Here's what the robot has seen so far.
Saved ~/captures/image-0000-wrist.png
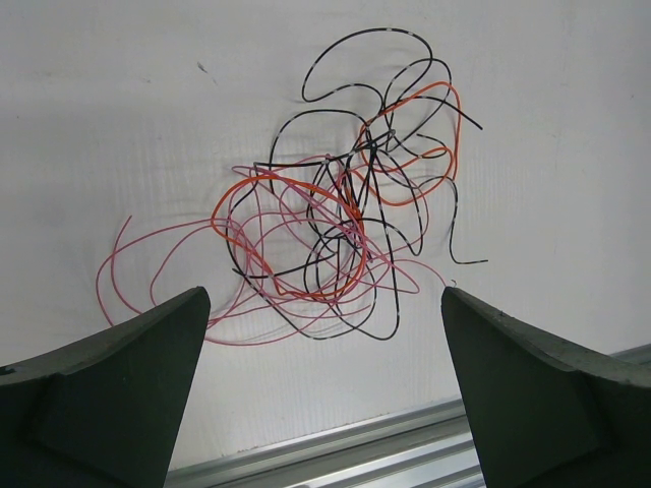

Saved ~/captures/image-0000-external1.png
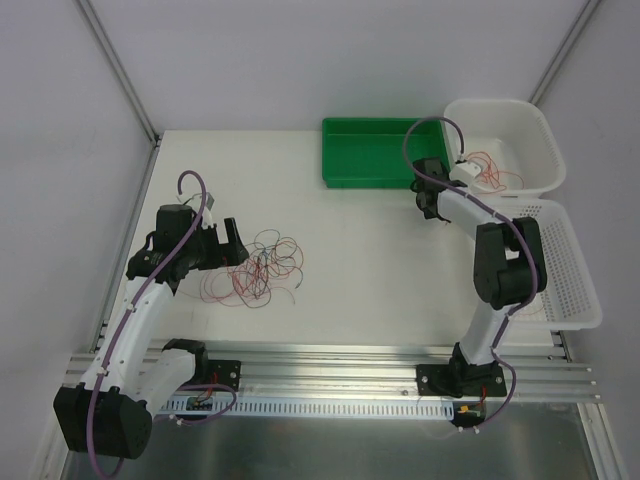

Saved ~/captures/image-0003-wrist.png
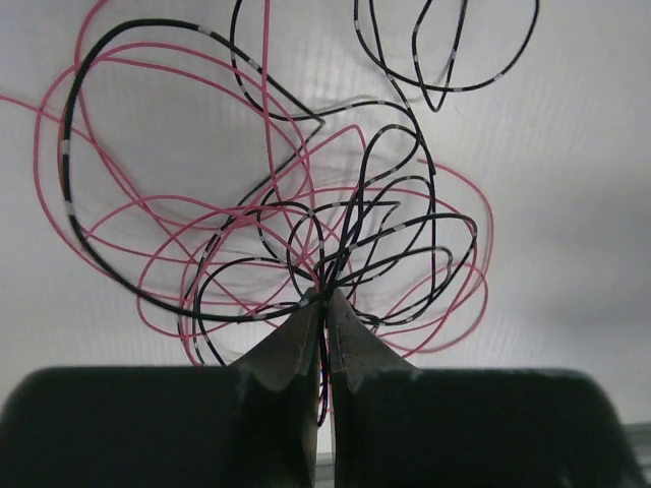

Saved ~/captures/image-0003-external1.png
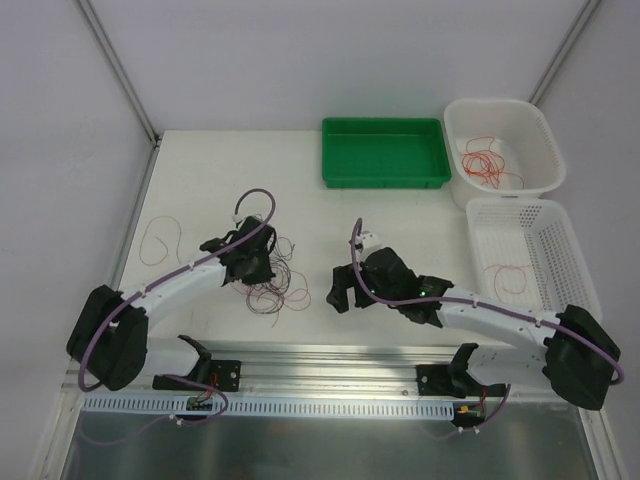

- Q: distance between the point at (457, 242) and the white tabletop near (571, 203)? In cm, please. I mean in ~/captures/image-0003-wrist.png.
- 6.6 cm.
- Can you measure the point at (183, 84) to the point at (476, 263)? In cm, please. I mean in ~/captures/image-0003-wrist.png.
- 16.3 cm.
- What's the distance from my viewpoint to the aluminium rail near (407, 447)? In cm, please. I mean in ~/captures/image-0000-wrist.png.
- 35.2 cm.
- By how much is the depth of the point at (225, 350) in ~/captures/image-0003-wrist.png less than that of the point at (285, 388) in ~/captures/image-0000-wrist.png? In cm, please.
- 10.2 cm.
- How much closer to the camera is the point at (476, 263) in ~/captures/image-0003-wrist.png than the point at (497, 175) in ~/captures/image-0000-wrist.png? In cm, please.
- 12.1 cm.
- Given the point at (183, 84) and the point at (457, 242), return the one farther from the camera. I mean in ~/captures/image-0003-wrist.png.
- The point at (457, 242).
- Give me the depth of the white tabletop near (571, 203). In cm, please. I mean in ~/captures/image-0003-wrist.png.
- 20.2 cm.
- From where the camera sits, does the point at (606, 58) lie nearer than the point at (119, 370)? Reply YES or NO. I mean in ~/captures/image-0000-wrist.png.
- NO.
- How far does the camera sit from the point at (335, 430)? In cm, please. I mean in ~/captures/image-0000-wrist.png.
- 32.7 cm.
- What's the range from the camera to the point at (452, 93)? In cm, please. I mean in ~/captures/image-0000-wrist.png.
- 30.3 cm.
